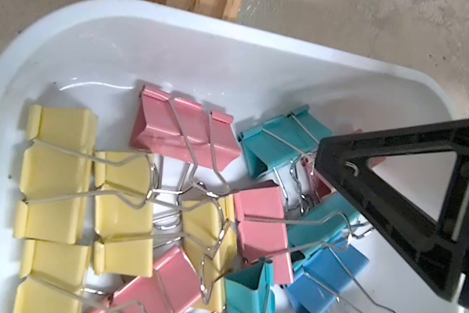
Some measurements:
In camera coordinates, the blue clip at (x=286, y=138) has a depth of 233mm.
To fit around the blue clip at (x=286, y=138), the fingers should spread 26mm.
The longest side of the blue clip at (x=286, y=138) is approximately 48mm.
